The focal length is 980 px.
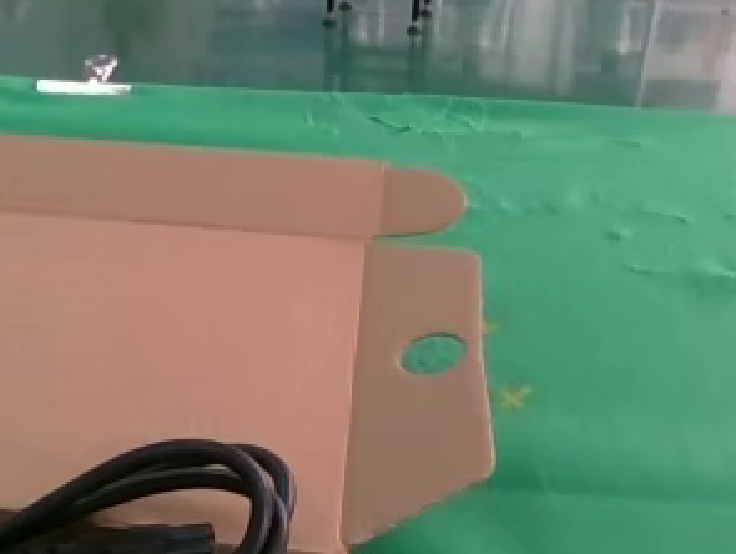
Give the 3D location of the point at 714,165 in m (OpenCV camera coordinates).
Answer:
(0.220, -0.070, 0.645)

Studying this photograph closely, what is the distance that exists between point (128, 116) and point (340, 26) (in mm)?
2408

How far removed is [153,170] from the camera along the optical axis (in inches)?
17.65

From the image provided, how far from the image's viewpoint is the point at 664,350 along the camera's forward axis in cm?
46.7

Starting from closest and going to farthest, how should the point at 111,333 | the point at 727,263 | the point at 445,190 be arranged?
the point at 111,333 → the point at 445,190 → the point at 727,263

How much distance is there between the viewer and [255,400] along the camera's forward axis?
1.112 feet

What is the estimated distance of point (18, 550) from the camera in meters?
0.276

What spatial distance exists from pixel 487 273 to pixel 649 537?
190mm

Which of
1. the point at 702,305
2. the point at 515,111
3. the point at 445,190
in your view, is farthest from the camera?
the point at 515,111

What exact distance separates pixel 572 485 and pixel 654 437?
1.94 inches

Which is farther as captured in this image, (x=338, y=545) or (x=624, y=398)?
(x=624, y=398)

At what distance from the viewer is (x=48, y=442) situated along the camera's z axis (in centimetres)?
31.5

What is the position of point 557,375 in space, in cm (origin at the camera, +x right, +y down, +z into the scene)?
(8.4, 4.5, 44.8)

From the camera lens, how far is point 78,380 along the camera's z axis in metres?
0.342

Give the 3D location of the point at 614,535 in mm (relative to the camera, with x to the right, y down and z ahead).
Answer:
(90, 95, 365)

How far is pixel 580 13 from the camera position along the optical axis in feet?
10.344

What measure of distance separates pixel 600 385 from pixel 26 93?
501 mm

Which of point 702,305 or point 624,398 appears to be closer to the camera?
point 624,398

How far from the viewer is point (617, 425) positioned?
41.8 centimetres

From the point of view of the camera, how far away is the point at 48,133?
67.0cm

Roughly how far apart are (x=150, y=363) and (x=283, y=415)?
5.6 centimetres

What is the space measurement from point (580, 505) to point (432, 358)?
0.266 ft

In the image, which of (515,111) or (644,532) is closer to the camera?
(644,532)
